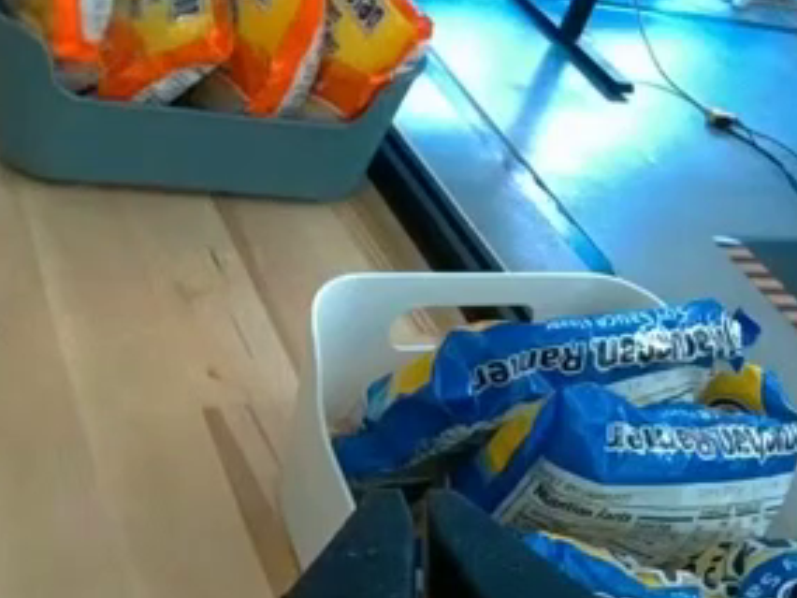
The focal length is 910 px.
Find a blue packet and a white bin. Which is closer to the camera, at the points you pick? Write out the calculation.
Blue packet: at (500, 366), depth ~ 23.5 cm
White bin: at (363, 301), depth ~ 28.9 cm
Compare the depths: 23.5 < 28.9
Closer to the camera: blue packet
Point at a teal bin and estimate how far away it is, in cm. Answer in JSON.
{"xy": [71, 136], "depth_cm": 37.4}
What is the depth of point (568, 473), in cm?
21.5
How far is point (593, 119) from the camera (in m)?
2.813
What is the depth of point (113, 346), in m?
0.351
